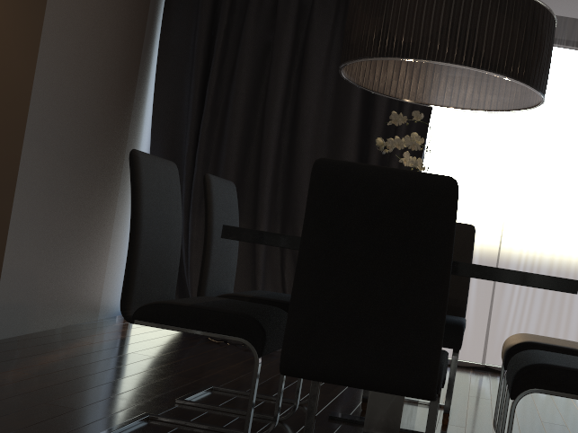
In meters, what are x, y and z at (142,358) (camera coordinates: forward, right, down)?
(4.29, -0.76, 0.75)

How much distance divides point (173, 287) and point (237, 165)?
2.67 m

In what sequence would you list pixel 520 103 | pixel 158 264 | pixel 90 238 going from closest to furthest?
pixel 158 264 < pixel 520 103 < pixel 90 238

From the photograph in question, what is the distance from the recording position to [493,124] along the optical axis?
565cm

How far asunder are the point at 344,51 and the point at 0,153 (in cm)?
213

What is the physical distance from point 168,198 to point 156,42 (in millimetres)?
3155

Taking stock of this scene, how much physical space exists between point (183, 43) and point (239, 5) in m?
0.48

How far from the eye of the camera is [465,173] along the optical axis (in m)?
5.64

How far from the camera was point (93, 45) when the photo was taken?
191 inches

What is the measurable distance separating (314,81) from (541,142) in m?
1.68

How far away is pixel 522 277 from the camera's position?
2153 millimetres

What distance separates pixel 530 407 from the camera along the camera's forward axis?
4.34 meters

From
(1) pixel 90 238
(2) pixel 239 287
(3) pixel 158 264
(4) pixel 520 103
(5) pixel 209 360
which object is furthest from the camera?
(2) pixel 239 287

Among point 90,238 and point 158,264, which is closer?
point 158,264

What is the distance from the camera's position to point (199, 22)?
576cm

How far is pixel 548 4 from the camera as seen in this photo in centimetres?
496

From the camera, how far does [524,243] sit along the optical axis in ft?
18.1

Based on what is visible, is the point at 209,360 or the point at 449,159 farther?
the point at 449,159

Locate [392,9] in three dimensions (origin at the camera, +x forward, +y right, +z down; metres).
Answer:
(2.74, 0.36, -0.72)

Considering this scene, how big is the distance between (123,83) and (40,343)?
1.84 meters

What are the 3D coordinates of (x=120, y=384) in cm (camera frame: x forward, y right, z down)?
(358, -72, 74)

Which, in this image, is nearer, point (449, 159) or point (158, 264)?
point (158, 264)

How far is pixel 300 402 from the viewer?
3.62m
